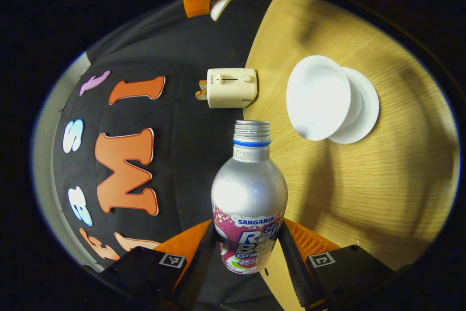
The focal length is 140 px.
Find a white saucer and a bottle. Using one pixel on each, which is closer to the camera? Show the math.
White saucer: at (344, 136), depth ~ 10.7 cm
Bottle: at (248, 193), depth ~ 8.6 cm
Depths: 8.6 < 10.7
Closer: bottle
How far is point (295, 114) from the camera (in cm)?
12.1
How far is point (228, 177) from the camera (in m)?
0.092
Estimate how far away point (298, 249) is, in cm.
7.9
